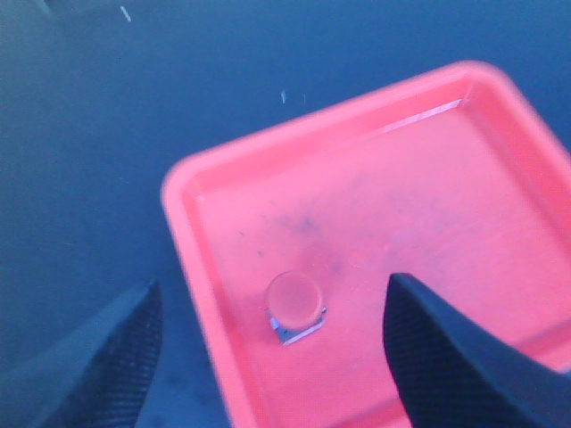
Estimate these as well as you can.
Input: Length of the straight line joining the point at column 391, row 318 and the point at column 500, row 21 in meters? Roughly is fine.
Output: approximately 0.50 metres
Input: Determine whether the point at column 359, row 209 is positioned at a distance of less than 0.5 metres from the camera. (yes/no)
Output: yes
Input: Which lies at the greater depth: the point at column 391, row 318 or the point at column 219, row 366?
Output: the point at column 219, row 366
